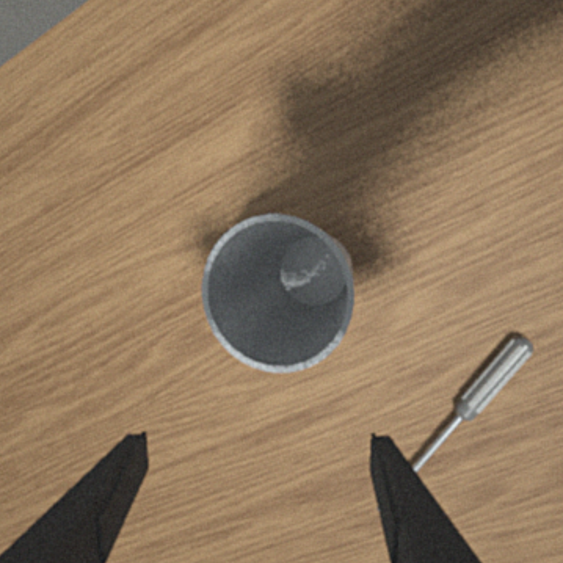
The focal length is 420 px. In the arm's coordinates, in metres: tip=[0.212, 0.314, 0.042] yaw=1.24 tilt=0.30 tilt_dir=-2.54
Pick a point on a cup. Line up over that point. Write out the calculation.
Cup: pixel (278, 292)
Where the gripper would land: (315, 358)
Gap right in the picture ≈ -0.040 m
Gap up in the picture ≈ 0.016 m
Picture right, in the arm's axes = (cos(yaw), sin(yaw)) = (cos(1.24), sin(1.24)) = (0.325, 0.946)
Picture up, in the arm's axes = (-sin(yaw), cos(yaw)) = (-0.946, 0.325)
Move = gap right × picture right + gap up × picture up = -0.040 × (0.325, 0.946) + 0.016 × (-0.946, 0.325) = (-0.028, -0.033) m
New position = tip + move = (0.212, 0.314) + (-0.028, -0.033) = (0.184, 0.281) m
Distance to move = √((-0.028)² + (-0.033)²) = 0.043 m
Already lined up (within 0.02 m)? 0.043 ≥ 0.02, so no
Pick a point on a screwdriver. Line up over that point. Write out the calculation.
Screwdriver: pixel (483, 389)
Where the gripper would land: (315, 358)
Gap right in the picture ≈ 0.087 m
Gap up in the picture ≈ -0.038 m
Picture right, in the arm's axes = (cos(yaw), sin(yaw)) = (cos(1.24), sin(1.24)) = (0.325, 0.946)
Picture up, in the arm's axes = (-sin(yaw), cos(yaw)) = (-0.946, 0.325)
Move = gap right × picture right + gap up × picture up = 0.087 × (0.325, 0.946) + (-0.038) × (-0.946, 0.325) = (0.064, 0.070) m
New position = tip + move = (0.212, 0.314) + (0.064, 0.070) = (0.276, 0.384) m
Distance to move = √(0.064² + 0.070²) = 0.095 m
Already lined up (within 0.02 m)? 0.095 ≥ 0.02, so no
